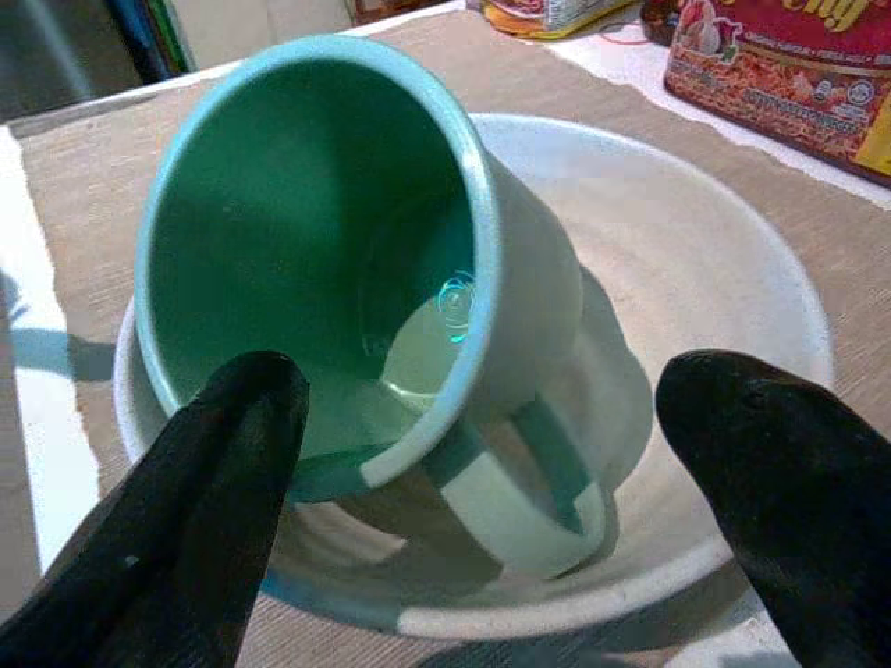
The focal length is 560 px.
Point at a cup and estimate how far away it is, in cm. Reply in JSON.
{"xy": [336, 223], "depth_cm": 15.7}
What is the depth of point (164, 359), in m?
0.119
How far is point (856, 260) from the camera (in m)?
0.215
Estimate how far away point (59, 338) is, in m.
0.217
